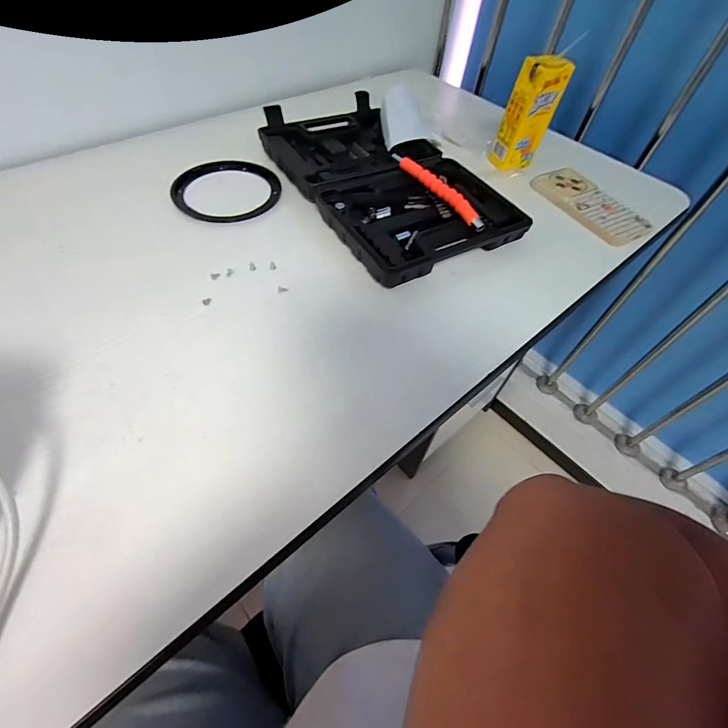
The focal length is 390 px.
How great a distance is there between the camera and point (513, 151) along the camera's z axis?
1.853 ft

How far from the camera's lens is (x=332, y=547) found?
0.458m

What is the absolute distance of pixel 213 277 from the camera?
1.329ft

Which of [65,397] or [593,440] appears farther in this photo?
[593,440]

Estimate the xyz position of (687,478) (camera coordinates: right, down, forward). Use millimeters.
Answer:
(860, 305, 1029)

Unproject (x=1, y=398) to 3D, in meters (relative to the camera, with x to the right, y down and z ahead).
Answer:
(-0.291, 0.028, 0.311)

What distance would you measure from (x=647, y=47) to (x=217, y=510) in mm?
913

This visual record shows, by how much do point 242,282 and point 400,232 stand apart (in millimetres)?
188

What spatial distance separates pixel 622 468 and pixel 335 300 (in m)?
1.026

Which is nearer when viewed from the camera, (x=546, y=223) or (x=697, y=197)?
(x=546, y=223)

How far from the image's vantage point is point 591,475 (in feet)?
3.612

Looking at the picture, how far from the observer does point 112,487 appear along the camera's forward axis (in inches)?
11.05

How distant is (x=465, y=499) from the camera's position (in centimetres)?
107.3

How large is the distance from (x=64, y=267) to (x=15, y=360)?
5.04 inches

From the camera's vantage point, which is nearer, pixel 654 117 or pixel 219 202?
pixel 219 202

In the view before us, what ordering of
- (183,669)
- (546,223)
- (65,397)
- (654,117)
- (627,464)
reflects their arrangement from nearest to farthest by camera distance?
1. (65,397)
2. (183,669)
3. (546,223)
4. (654,117)
5. (627,464)

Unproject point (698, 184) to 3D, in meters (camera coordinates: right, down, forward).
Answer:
(0.592, -0.318, 0.686)

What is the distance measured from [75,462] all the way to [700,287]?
1034 millimetres

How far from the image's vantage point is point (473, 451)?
1137 mm

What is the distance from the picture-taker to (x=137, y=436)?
302 millimetres

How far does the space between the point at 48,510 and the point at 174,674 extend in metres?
0.239

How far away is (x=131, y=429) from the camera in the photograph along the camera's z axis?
0.304 metres

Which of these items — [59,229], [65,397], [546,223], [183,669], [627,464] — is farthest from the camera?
[627,464]
